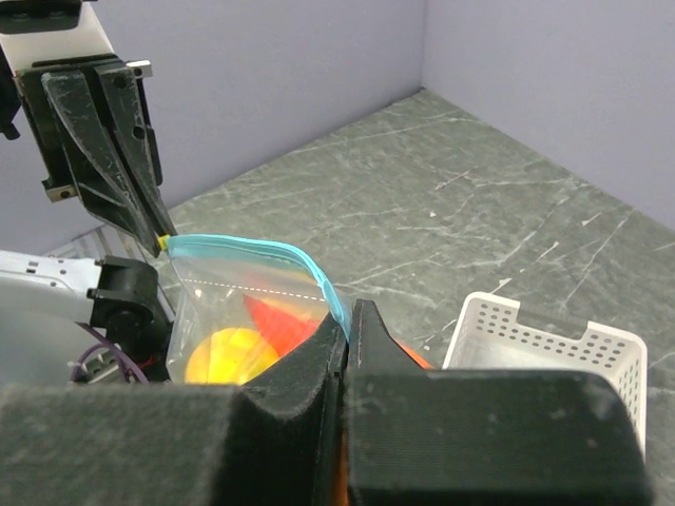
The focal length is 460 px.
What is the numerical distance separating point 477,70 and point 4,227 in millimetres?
885

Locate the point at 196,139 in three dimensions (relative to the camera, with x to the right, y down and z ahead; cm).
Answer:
(-25.3, -20.5, 84.9)

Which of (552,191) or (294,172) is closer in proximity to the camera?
(552,191)

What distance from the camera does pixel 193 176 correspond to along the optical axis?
0.891 m

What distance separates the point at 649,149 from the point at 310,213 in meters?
0.559

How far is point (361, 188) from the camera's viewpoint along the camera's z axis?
2.783 feet

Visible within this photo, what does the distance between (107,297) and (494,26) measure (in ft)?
2.542

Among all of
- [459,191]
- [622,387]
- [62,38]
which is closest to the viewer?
[62,38]

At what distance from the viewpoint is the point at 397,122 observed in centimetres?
97.5

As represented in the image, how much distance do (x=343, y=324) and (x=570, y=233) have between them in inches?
27.94

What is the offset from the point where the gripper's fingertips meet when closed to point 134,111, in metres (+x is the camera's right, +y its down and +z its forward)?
(-0.136, -0.109, 0.153)

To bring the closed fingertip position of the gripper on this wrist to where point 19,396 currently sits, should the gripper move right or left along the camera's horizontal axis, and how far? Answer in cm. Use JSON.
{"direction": "left", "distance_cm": 3.0}

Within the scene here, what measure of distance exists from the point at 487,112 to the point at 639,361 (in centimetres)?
61.0

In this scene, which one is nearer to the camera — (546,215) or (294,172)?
(546,215)

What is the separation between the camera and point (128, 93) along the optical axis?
0.298 m

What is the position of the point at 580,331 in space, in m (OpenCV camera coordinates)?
(0.291, 0.094, 0.525)

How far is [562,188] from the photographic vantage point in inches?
30.95

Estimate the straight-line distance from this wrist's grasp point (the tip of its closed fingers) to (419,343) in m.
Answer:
0.495

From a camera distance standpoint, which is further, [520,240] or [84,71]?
[520,240]

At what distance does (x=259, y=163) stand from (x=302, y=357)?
0.896m

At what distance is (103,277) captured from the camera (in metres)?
0.565

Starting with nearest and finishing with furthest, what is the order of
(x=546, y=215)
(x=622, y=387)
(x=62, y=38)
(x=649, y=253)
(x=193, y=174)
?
(x=62, y=38) → (x=622, y=387) → (x=649, y=253) → (x=546, y=215) → (x=193, y=174)

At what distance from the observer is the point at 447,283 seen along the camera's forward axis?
682mm

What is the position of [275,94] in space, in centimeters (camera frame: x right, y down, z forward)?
(-11.6, -30.3, 88.2)

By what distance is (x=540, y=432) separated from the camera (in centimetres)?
3.0

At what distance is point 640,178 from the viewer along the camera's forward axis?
0.705 meters

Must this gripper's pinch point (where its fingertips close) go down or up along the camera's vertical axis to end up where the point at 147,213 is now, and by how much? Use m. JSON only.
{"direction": "up", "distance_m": 0.044}
